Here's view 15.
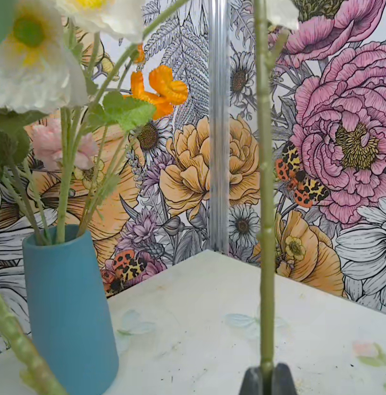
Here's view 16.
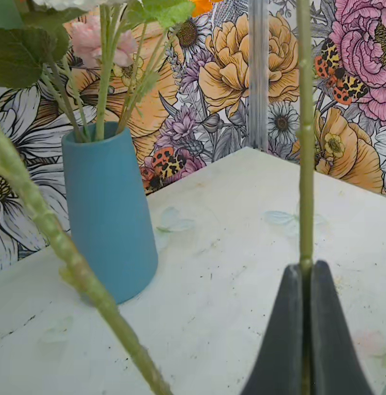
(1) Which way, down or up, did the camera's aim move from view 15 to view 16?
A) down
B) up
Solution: A
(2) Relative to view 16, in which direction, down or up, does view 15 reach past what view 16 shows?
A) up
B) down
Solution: A
